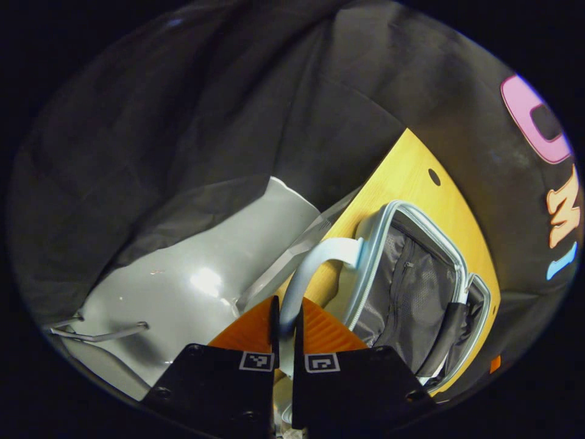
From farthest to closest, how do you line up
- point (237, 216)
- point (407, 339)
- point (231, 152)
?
point (237, 216), point (231, 152), point (407, 339)

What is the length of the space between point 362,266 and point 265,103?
569mm

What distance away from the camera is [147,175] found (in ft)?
1.321

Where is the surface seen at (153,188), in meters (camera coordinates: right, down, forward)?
(-0.405, -0.106, 0.457)

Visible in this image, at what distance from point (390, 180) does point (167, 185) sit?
584 mm

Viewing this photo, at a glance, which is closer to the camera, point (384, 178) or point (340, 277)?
point (340, 277)

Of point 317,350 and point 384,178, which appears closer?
point 317,350

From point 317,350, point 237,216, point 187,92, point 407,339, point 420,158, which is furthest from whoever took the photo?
point 237,216

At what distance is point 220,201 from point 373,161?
623 millimetres

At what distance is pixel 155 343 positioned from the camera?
525mm

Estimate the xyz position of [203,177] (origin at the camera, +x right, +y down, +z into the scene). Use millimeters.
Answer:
(-294, -161, 587)

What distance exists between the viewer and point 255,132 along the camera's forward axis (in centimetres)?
57.6

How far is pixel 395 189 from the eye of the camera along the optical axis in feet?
1.020

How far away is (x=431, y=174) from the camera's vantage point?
0.411 meters

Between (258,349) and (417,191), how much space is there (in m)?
0.414

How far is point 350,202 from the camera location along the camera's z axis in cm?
26.1

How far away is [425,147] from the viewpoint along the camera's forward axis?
47.1 cm

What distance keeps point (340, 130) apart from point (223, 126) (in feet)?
1.286

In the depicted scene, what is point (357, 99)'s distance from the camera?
1.579 feet

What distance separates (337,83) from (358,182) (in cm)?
45.4

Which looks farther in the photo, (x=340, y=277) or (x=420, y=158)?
(x=420, y=158)

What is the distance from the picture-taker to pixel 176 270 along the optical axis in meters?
0.721

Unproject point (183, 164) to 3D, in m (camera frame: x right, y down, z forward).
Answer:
(-0.313, -0.182, 0.480)
